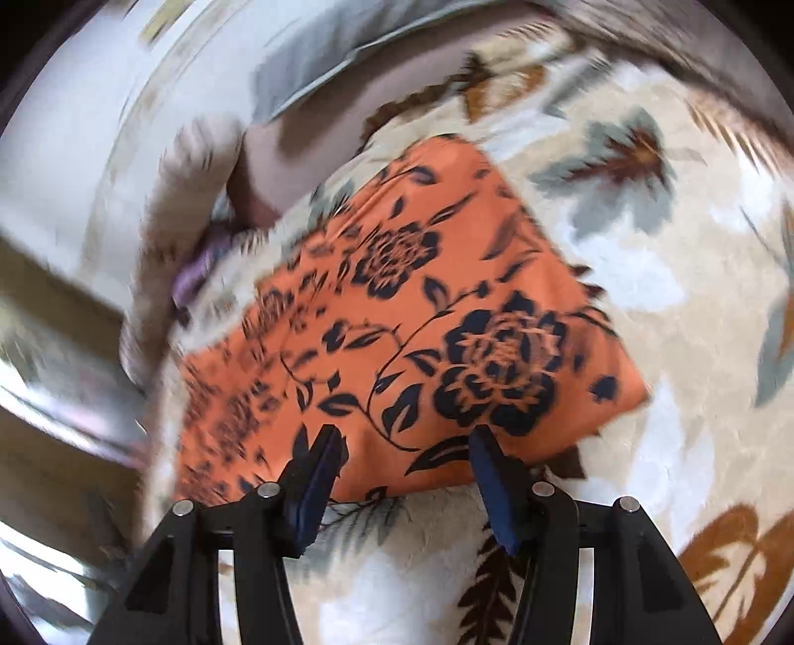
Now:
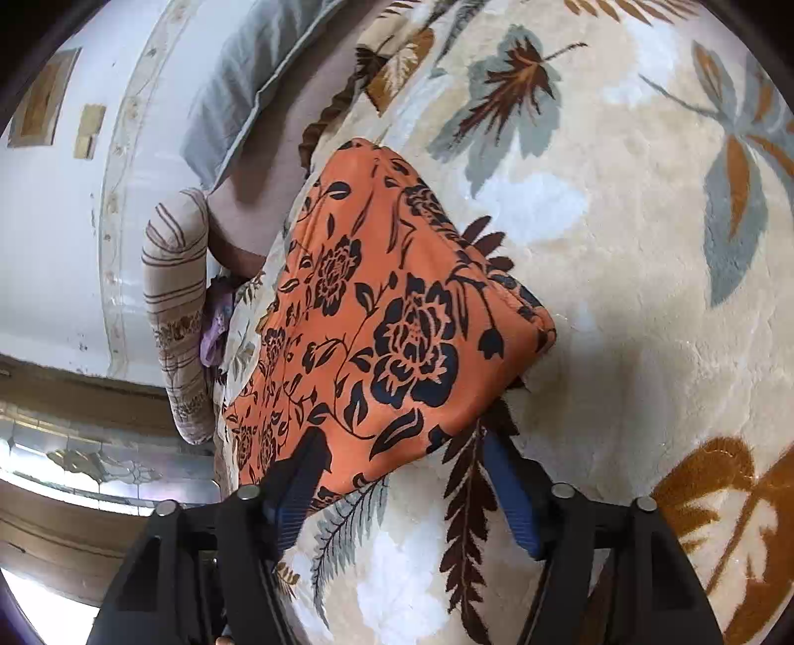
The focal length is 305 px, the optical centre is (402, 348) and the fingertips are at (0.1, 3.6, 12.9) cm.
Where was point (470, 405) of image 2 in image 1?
[556, 442]
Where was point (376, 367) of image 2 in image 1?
[445, 375]
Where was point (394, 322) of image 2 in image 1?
[475, 333]
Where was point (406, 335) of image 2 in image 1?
[490, 351]
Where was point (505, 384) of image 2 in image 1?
[590, 429]
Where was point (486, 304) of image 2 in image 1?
[611, 352]
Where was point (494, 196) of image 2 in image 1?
[597, 252]
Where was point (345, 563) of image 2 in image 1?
[311, 575]
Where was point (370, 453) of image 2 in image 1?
[409, 467]
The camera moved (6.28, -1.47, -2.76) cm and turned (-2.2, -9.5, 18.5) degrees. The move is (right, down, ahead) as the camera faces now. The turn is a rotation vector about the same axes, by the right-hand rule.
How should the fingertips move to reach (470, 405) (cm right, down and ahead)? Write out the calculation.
Match in image 1: (556, 442)
Lens distortion: too large to triangulate
Depth by eye ≈ 12.8 cm
Right of the camera = (x - centre x) × depth / focal length = (470 - 402) × 12.8 / 305 = 2.9 cm
Down from the camera = (y - centre y) × depth / focal length = (405 - 348) × 12.8 / 305 = 2.4 cm
From the fingertips = (right, down, depth) - fingertips = (2.9, 2.4, 12.8) - (0.1, 3.6, 12.9) = (2.8, -1.2, -0.1) cm
Between the fingers? maybe
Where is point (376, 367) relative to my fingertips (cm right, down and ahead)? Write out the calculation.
Match in image 1: (445, 375)
Lens distortion: small
Corrected for the turn = (445, 375) rotated by (2.2, 9.5, -18.5) degrees = (502, 340)
Parallax in x = 502 - 376 = 126 px
Pixels from centre = 502 - 402 = 100 px
Depth = (focal length × move right - pixels from centre × move ahead) / parallax = (305 × 6.28 - 100 × (-2.76)) / 126 = (1915.4 - (-276)) / 126 = 2191.4 / 126 = 17.4 cm
Right of the camera = (x - centre x) × depth / focal length = (376 - 402) × 17.4 / 305 = -1.5 cm
Down from the camera = (y - centre y) × depth / focal length = (367 - 348) × 17.4 / 305 = 1.1 cm
From the fingertips = (right, down, depth) - fingertips = (-1.5, 1.1, 17.4) - (0.1, 3.6, 12.9) = (-1.6, -2.5, 4.5) cm
Between the fingers? no
